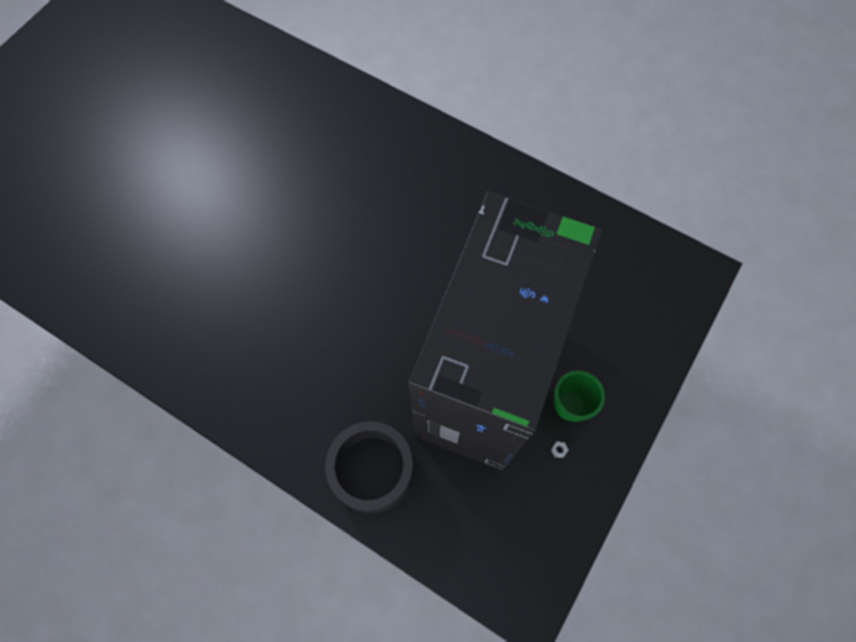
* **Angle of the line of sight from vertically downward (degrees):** 21
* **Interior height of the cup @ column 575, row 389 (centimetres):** 5.2
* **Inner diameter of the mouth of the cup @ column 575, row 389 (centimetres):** 4.9
